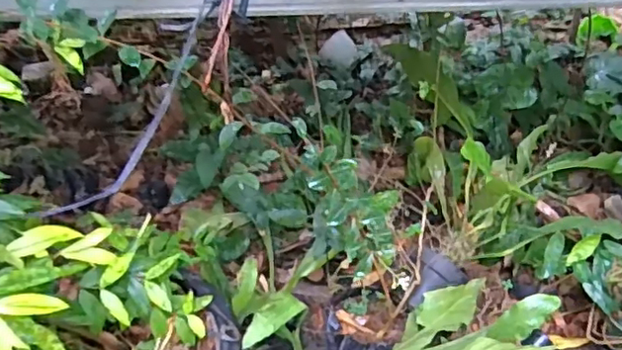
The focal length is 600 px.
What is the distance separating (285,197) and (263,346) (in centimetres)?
42.8

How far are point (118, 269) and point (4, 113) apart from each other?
131.6cm

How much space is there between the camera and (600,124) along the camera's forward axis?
179.7 cm

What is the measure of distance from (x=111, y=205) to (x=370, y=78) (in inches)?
37.91

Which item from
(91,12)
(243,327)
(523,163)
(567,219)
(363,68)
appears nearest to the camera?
(91,12)

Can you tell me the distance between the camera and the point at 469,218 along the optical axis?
61.68 inches

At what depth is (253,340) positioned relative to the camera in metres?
1.319

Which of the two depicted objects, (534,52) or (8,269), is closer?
(8,269)

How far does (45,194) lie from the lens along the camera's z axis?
6.437 feet

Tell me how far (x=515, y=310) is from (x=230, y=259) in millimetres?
875

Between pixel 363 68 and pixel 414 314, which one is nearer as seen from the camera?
pixel 414 314

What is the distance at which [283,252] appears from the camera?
1.789 meters

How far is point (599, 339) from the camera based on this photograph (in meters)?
1.293

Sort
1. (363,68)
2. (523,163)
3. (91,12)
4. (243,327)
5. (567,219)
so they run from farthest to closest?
(363,68) > (523,163) > (567,219) > (243,327) > (91,12)

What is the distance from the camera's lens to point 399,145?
6.354ft

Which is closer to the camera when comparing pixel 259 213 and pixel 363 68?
pixel 259 213

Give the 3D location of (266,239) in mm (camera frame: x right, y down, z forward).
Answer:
(-113, 176, 1712)

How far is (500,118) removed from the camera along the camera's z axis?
6.305ft

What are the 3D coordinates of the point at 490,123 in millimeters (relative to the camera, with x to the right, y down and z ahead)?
(598, -172, 1913)

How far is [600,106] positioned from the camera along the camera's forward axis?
1783mm

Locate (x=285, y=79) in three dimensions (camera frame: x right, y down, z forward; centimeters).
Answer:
(-9.0, -37.1, 234.8)

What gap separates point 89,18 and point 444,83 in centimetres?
98.8

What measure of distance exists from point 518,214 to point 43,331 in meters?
1.152
